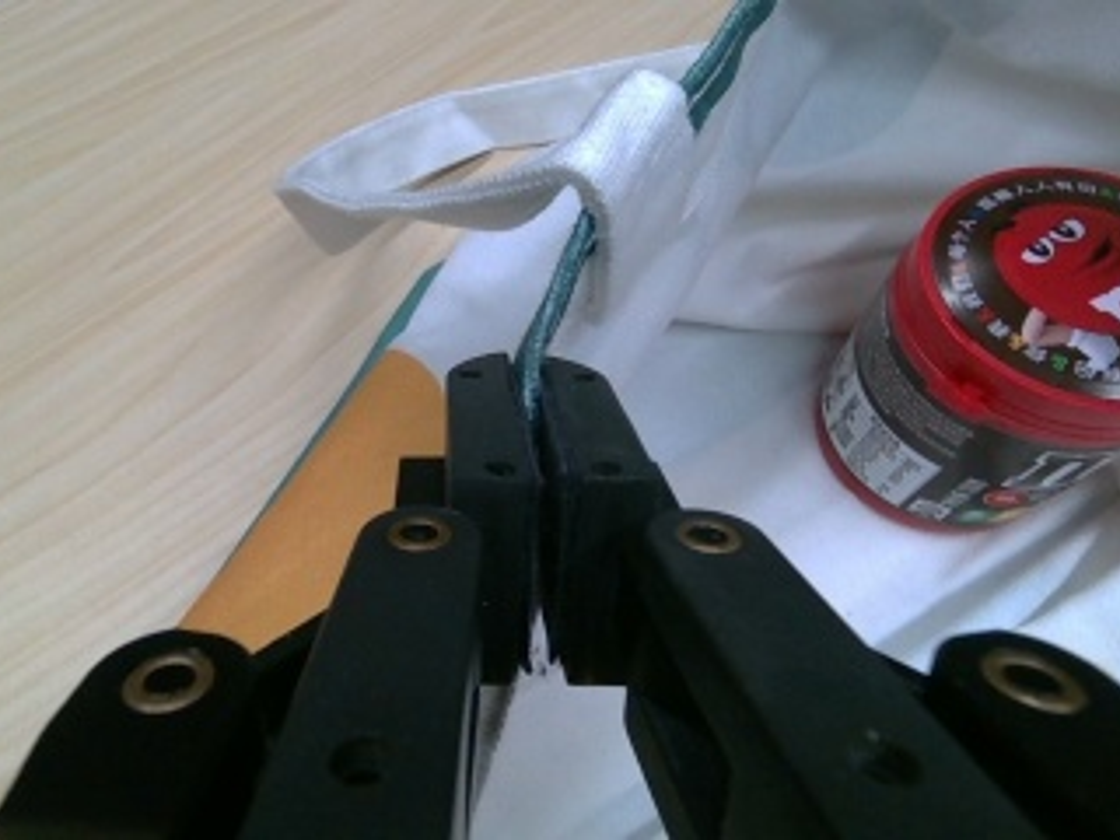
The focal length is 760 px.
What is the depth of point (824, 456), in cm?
22.2
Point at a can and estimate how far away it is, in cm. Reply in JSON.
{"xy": [1023, 362], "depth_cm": 15.1}
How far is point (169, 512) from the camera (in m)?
0.23
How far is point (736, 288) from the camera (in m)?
0.23
